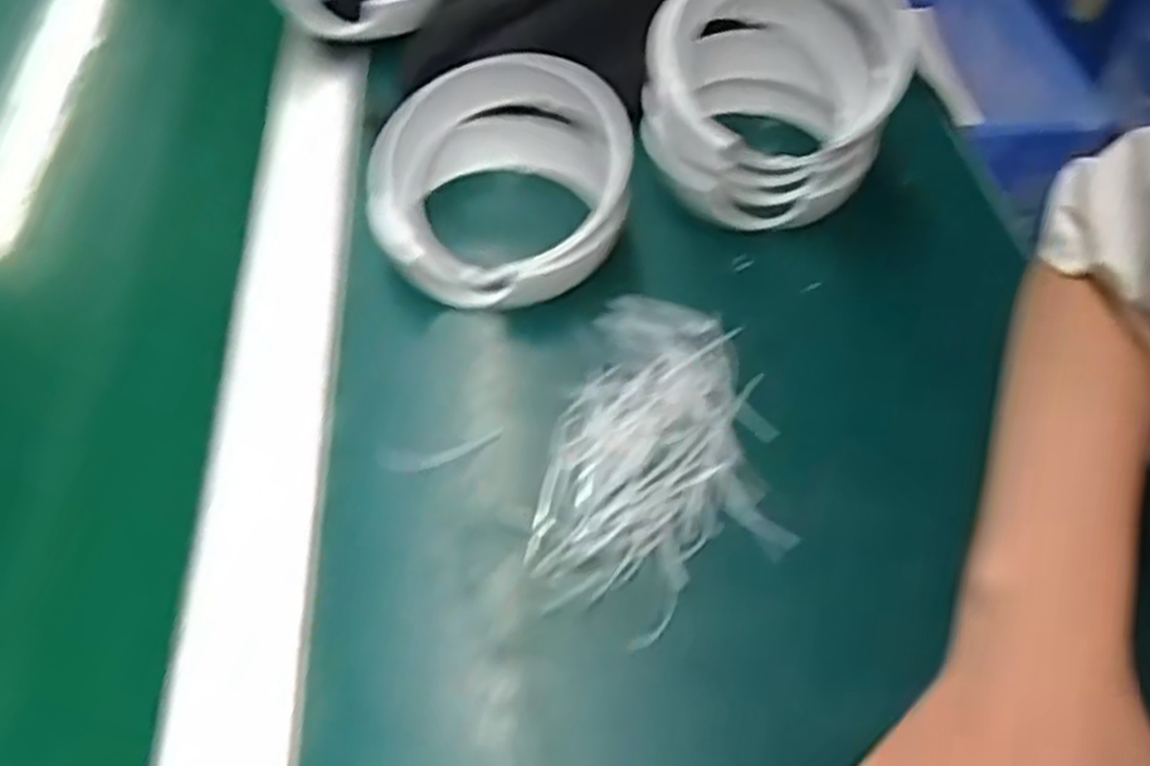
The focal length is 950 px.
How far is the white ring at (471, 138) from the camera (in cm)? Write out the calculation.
Edges: (367, 180), (630, 180)
Real span ≈ 12.7 cm
Apparent span = 630 - 367 = 263 px
Depth = focal length × real span / apparent span = 950 × 12.7 / 263 = 45.9 cm
